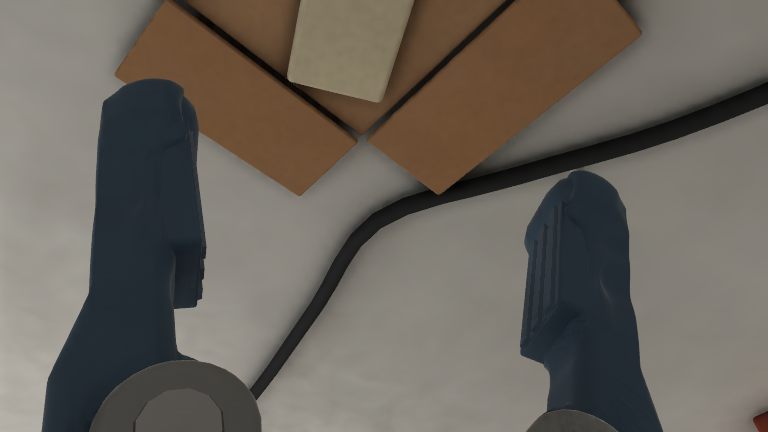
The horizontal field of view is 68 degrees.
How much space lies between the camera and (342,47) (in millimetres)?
251

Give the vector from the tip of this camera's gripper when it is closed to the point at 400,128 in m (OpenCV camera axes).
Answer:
(0.010, -0.033, 0.162)

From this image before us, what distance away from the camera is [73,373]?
6.5 cm

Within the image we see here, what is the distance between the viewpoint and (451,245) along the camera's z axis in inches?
13.82

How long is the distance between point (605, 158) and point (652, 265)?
4.26 inches

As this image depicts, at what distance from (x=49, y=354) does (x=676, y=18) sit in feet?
1.469

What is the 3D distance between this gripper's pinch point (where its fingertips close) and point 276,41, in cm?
15.9

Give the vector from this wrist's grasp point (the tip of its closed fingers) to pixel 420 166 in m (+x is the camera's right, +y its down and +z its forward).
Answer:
(0.021, -0.016, 0.178)

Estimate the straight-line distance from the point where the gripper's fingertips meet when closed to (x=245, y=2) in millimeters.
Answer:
159

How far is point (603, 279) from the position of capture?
0.104 m

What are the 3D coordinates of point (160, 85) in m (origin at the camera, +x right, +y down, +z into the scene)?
(-0.040, -0.023, 0.101)

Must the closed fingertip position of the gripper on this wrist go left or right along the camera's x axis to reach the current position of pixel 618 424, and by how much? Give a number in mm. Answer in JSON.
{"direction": "right", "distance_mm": 35}

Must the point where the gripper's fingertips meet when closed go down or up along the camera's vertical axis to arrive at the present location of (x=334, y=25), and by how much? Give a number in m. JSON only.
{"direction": "up", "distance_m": 0.071}

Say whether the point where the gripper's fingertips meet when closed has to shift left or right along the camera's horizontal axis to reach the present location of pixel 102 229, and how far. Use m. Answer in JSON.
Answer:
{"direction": "left", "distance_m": 0.039}

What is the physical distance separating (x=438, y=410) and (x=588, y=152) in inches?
10.69

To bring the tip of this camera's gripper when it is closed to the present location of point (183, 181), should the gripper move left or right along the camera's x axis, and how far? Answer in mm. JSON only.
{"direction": "left", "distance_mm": 31}

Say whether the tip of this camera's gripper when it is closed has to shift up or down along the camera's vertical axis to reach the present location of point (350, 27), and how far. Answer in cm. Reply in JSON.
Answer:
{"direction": "up", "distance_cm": 7.1}

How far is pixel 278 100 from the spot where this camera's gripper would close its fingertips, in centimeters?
16.4

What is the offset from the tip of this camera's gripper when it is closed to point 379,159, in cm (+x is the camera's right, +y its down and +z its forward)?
(-0.1, -2.0, 18.5)

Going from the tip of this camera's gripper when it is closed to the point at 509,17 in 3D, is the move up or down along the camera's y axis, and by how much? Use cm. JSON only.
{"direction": "up", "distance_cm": 7.6}
